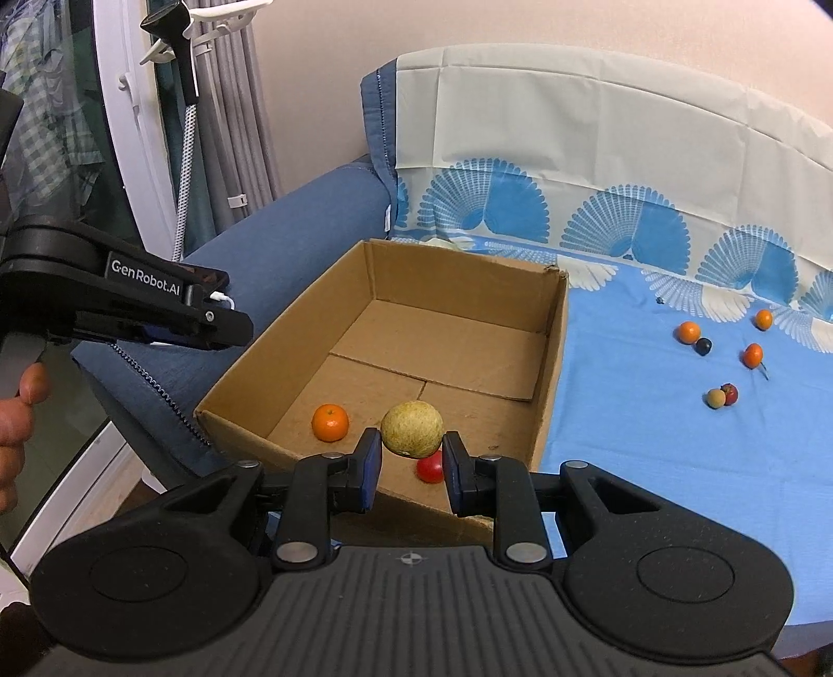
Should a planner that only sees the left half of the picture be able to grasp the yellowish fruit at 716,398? No
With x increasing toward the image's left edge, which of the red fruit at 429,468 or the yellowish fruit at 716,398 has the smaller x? The yellowish fruit
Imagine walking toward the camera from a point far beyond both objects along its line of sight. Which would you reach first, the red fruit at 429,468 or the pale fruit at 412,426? The red fruit
